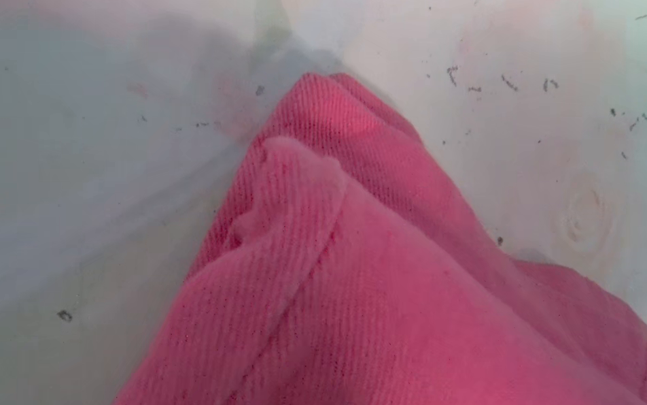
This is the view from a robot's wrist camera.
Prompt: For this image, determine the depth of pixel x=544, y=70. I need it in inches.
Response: approx. 8.2 in

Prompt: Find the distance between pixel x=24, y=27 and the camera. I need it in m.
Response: approx. 0.113 m

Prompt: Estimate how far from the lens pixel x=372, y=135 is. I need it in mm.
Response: approx. 148 mm

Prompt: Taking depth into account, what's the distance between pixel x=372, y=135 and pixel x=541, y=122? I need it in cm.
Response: approx. 9.6 cm

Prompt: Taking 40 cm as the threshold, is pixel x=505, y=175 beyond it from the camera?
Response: no

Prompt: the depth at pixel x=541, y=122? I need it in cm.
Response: approx. 20.6 cm

